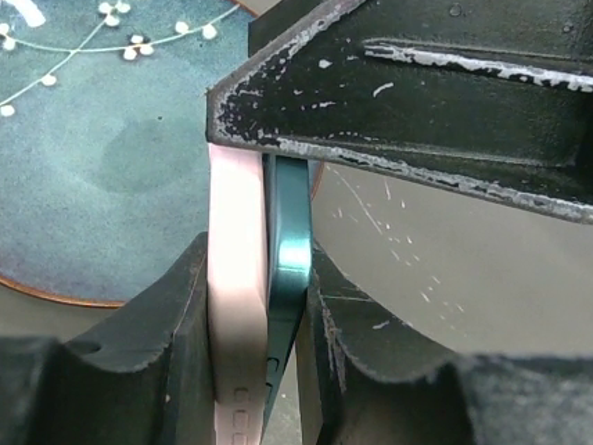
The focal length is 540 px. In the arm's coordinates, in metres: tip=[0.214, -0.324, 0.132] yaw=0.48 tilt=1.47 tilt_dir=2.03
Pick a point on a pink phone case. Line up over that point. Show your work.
Pink phone case: pixel (236, 302)
Going straight down, the gripper lands at: (257, 246)
Error right in the image ≈ -0.011 m
Error up in the image ≈ -0.029 m
Image right, in the arm's axes = (cos(yaw), sin(yaw)) = (cos(0.48), sin(0.48)) = (0.887, 0.462)
Image up, in the arm's axes = (-sin(yaw), cos(yaw)) = (-0.462, 0.887)
Move = error right × image right + error up × image up = -0.011 × (0.887, 0.462) + (-0.029) × (-0.462, 0.887) = (0.004, -0.031) m
Target = tip + move = (0.214, -0.324) + (0.004, -0.031) = (0.218, -0.355) m
Length of the move = √(0.004² + (-0.031)²) = 0.031 m
Already lined up (within 0.02 m)? 0.031 ≥ 0.02, so no
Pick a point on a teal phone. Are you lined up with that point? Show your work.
Teal phone: pixel (288, 246)
Going straight down, the gripper lands at: (257, 246)
Error right in the image ≈ -0.002 m
Error up in the image ≈ -0.021 m
Image right, in the arm's axes = (cos(yaw), sin(yaw)) = (cos(0.48), sin(0.48)) = (0.887, 0.462)
Image up, in the arm's axes = (-sin(yaw), cos(yaw)) = (-0.462, 0.887)
Move = error right × image right + error up × image up = -0.002 × (0.887, 0.462) + (-0.021) × (-0.462, 0.887) = (0.008, -0.020) m
Target = tip + move = (0.214, -0.324) + (0.008, -0.020) = (0.222, -0.344) m
Length of the move = √(0.008² + (-0.020)²) = 0.022 m
Lined up (within 0.02 m)? 0.022 ≥ 0.02, so no
